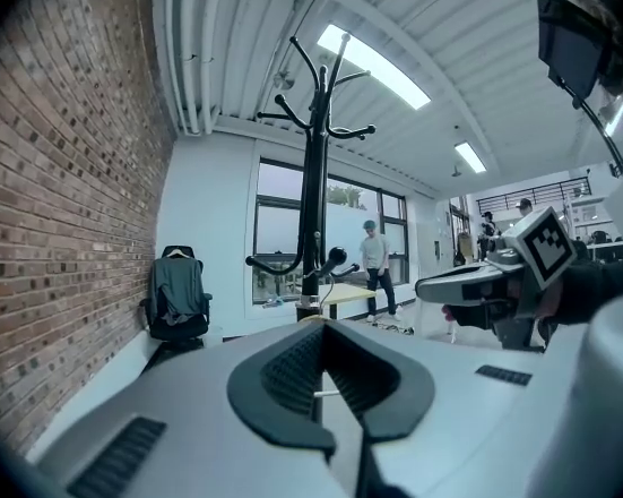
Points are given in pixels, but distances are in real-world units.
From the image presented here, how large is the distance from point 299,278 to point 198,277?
4.835 feet

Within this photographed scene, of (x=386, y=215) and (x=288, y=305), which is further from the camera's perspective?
(x=386, y=215)

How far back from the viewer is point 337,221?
2.998 metres

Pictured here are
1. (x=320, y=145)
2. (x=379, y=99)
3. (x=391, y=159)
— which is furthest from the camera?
(x=391, y=159)

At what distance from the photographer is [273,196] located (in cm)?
250.9

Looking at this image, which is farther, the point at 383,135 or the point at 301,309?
the point at 383,135

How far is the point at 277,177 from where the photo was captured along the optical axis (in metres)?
2.554

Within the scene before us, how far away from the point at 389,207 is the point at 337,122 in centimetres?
229.3

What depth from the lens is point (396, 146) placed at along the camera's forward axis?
244.7 cm

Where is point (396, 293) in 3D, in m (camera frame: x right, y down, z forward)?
(1.756, 0.952, 3.270)

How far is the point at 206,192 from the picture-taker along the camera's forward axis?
1.847 meters

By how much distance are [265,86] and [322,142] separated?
1.970m

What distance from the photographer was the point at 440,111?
1.485 m

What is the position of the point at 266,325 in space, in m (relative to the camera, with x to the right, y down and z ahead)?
(-0.599, 1.004, 2.133)

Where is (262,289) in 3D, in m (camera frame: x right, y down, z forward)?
(-0.706, 0.583, 2.422)

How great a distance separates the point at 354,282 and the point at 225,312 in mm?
2220

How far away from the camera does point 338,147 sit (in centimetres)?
260.6

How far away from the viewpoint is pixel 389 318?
2.544m

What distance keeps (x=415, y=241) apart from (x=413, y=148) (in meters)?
2.133

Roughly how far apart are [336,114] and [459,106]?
1.535 m

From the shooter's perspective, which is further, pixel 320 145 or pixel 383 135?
pixel 383 135

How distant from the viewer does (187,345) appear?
4.800ft

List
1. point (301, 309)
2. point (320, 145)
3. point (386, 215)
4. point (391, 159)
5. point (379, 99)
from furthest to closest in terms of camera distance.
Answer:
1. point (386, 215)
2. point (391, 159)
3. point (379, 99)
4. point (320, 145)
5. point (301, 309)
